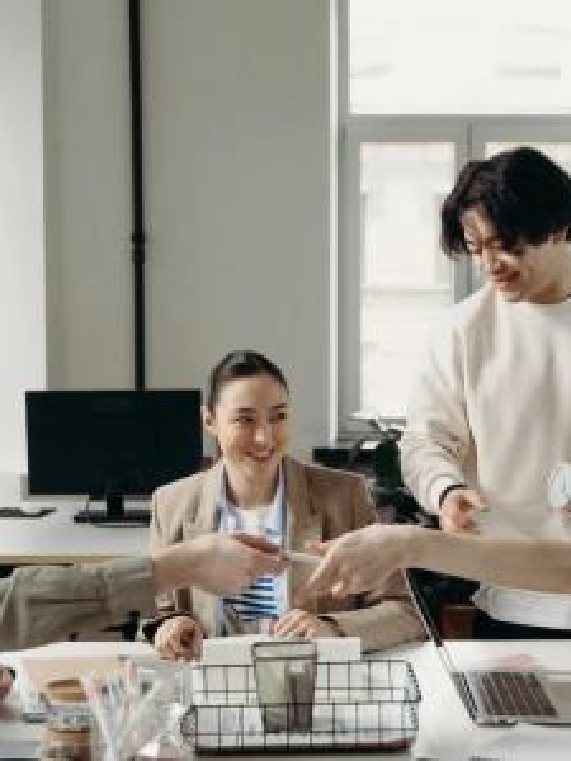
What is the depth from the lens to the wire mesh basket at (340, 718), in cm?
183.9
